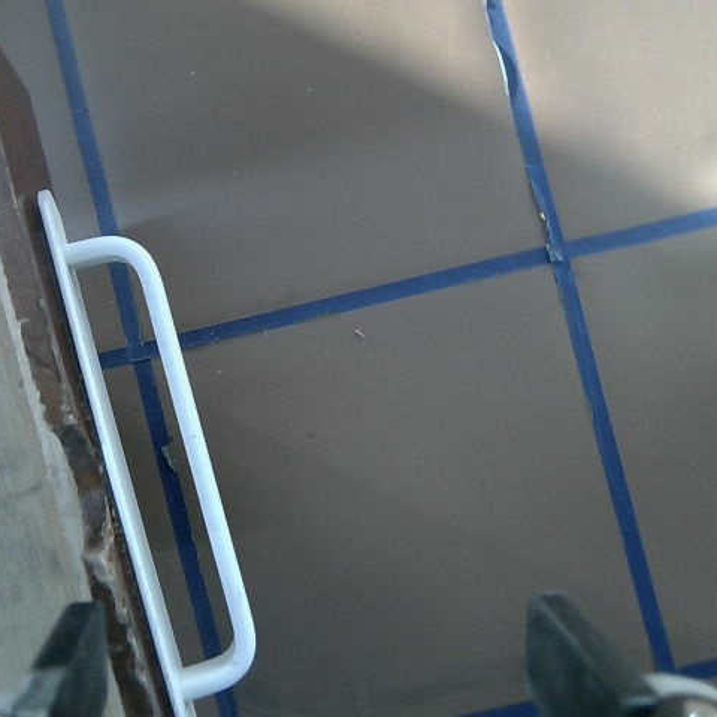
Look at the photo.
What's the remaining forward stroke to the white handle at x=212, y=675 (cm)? 8
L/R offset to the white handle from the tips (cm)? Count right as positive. -3
